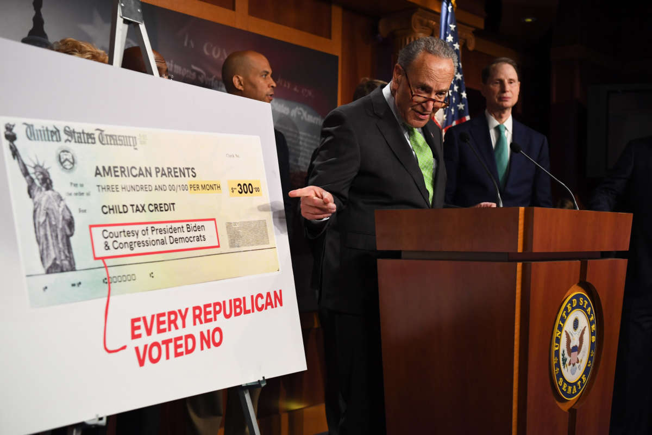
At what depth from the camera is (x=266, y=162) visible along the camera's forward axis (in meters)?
1.67

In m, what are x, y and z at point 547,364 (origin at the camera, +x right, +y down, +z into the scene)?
(0.55, 0.37, 1.50)

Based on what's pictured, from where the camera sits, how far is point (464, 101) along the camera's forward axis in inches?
154

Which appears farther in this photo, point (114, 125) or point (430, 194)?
point (430, 194)

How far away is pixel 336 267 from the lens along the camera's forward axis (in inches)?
72.7

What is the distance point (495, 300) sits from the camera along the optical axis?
4.75ft

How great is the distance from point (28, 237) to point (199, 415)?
1516 millimetres

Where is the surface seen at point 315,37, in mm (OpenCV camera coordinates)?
(-62, -1111, 3691)

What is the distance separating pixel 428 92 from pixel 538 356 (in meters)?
0.86

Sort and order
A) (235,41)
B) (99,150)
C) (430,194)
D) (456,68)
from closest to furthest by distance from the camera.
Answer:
1. (99,150)
2. (430,194)
3. (235,41)
4. (456,68)

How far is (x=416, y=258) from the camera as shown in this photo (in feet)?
5.34

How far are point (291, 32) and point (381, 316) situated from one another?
2.33 m

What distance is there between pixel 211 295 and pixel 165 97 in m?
0.49

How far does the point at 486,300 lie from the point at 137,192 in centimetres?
86

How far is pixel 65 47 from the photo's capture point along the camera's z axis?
2145 millimetres

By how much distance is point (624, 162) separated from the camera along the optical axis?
285cm

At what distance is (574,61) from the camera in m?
5.66

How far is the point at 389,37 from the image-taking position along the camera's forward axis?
4082mm

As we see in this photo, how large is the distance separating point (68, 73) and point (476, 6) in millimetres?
4100

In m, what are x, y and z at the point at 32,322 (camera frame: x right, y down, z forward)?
(-0.55, 0.20, 1.12)

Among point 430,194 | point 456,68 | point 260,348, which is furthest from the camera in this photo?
point 456,68

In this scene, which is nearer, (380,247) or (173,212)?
(173,212)
